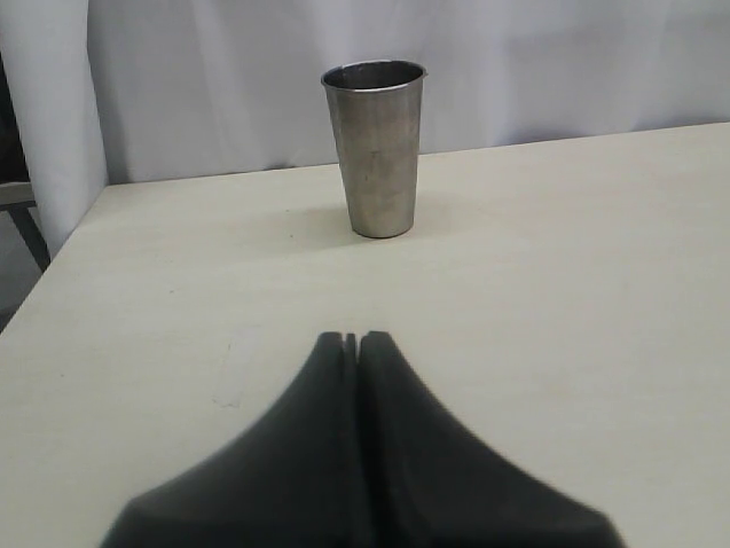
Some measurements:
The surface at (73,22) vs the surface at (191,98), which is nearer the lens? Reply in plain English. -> The surface at (73,22) is closer to the camera.
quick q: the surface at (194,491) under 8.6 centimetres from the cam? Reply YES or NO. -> YES
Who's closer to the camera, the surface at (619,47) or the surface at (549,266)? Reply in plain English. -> The surface at (549,266) is the nearer one.
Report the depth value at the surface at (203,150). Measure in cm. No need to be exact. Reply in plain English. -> Depth: 65 centimetres.
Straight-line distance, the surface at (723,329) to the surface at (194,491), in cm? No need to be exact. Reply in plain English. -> It's about 41 centimetres.
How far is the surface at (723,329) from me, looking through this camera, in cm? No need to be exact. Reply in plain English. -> Close to 38 centimetres.
